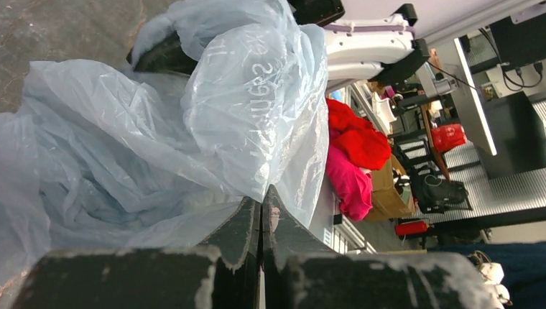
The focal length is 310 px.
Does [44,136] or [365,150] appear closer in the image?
[44,136]

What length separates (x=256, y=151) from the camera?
134 mm

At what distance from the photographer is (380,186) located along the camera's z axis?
2652 mm

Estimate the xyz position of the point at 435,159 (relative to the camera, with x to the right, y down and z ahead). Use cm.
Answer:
(161.8, 5.3, 311.3)

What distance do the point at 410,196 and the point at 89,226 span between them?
3547mm

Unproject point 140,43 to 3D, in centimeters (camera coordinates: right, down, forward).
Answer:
(-9.0, -7.5, 20.6)

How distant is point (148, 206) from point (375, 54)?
0.418 meters

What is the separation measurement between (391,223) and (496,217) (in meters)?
1.209

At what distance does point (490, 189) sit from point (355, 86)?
3325 mm

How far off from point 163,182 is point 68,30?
0.332 metres

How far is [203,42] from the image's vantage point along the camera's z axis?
0.707 ft

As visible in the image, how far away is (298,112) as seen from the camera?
5.98 inches

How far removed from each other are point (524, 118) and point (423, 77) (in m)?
3.523

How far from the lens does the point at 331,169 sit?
849 mm

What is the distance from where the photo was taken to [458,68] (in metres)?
0.848

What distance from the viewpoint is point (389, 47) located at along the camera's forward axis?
0.461 meters

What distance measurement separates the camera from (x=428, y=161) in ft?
11.517

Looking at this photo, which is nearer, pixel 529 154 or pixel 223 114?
pixel 223 114

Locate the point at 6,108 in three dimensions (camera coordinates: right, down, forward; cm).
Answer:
(-26.8, -4.7, 30.3)

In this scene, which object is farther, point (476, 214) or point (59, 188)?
point (476, 214)

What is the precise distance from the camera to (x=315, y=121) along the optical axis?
0.545 ft

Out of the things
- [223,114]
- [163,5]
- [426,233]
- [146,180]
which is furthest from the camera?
[426,233]

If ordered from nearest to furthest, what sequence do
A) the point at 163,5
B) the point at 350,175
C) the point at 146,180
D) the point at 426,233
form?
the point at 146,180, the point at 163,5, the point at 350,175, the point at 426,233
